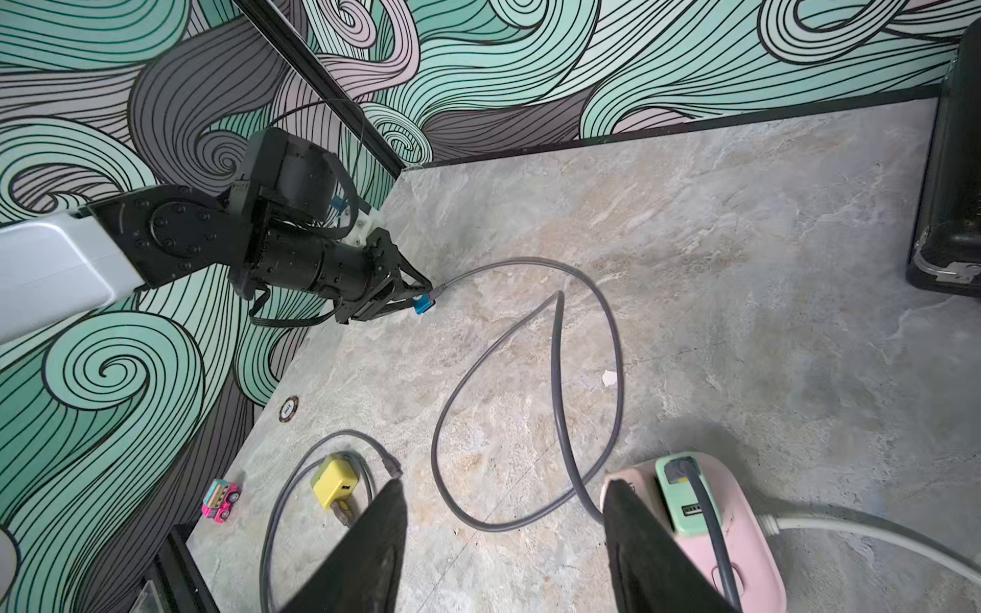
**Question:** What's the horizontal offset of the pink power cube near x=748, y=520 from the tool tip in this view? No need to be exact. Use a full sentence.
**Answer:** With respect to the gripper tips, the lateral displacement of the pink power cube near x=748, y=520 is 6 inches right.

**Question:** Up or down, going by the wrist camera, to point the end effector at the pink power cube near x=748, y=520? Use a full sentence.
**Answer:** Judging by the wrist camera, the tool tip reaches alignment with the pink power cube near x=748, y=520 by moving down.

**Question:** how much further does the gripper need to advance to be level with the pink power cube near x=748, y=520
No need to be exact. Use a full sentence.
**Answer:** The remaining forward travel before the fingers are even with the pink power cube near x=748, y=520 is 3 inches.

